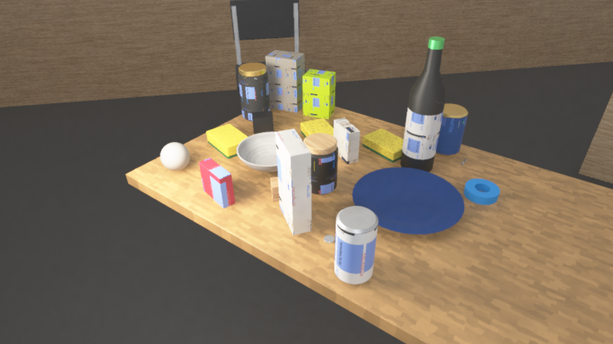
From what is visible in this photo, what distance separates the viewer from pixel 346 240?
2.142 feet

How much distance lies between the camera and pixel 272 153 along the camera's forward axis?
1.05 meters

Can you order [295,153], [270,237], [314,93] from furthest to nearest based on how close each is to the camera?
1. [314,93]
2. [270,237]
3. [295,153]

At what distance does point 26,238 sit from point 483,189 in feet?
6.94

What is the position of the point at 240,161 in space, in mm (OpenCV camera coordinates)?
(-161, -27, 1033)

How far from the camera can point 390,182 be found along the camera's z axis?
0.94 m

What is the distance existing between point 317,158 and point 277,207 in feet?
0.43

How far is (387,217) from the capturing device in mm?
842

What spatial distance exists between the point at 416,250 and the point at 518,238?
0.658 feet

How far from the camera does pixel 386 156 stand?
40.42 inches

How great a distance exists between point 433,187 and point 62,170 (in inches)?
94.74

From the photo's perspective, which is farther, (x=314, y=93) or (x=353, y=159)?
(x=314, y=93)

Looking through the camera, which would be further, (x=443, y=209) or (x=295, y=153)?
(x=443, y=209)

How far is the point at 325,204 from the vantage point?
888 millimetres

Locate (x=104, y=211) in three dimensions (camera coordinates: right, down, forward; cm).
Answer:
(-106.6, 21.1, 222.9)

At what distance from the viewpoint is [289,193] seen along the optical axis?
0.77m

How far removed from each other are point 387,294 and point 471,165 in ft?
1.52

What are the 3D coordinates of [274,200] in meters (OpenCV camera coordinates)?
(-0.068, 0.061, 0.894)

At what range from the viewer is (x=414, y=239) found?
79.6cm

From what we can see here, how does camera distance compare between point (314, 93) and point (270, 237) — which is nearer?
point (270, 237)

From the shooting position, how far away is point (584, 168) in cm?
244.2

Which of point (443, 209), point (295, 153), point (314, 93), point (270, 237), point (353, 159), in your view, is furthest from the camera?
point (314, 93)

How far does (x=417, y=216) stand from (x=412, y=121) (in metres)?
0.21
